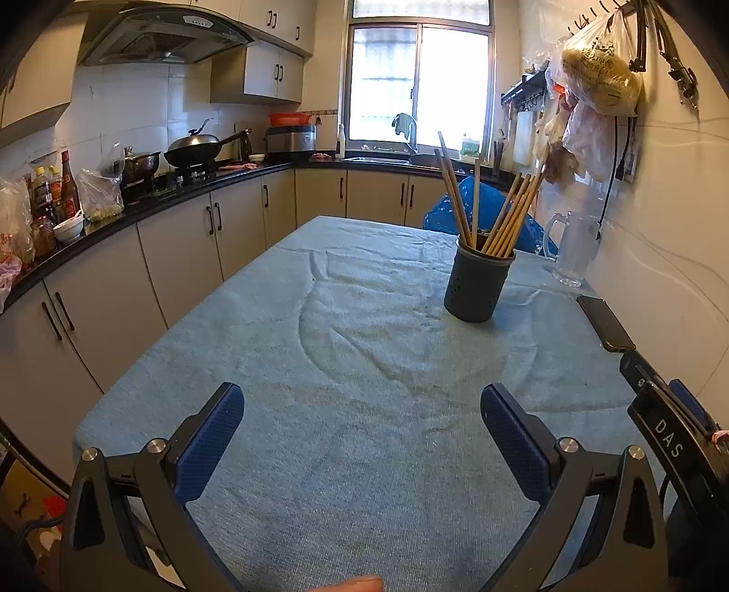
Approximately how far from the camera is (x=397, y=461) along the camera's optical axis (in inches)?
7.66

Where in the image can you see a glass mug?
[574,248]

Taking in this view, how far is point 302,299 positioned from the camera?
37.8 cm

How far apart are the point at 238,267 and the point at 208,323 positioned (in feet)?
3.587

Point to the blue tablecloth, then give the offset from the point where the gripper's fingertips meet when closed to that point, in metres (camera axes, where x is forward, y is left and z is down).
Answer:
[356,364], offset (0.154, 0.007, 0.028)

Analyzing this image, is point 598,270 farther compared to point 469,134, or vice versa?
point 469,134

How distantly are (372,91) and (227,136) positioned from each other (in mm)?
1153

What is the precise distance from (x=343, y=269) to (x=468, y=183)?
0.630 metres

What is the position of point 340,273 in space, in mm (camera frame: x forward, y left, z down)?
(450, 36, -50)

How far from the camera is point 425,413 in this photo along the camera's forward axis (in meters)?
0.236

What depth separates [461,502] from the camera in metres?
0.162

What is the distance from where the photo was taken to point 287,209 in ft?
5.350

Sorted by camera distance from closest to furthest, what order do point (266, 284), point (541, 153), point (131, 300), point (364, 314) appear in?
point (364, 314), point (266, 284), point (131, 300), point (541, 153)

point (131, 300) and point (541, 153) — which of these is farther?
point (541, 153)

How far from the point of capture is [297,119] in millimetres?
1677

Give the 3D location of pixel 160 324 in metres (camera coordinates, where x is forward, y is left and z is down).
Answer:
(0.866, 0.771, 0.080)

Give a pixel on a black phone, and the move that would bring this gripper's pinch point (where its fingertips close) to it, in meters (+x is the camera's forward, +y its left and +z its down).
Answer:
[603, 321], offset (0.230, -0.430, -0.004)

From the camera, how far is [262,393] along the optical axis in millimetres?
241

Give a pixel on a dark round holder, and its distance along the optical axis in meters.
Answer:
[479, 284], 0.327 meters

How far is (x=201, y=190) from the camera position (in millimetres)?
930

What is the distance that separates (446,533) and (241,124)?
226.5 centimetres
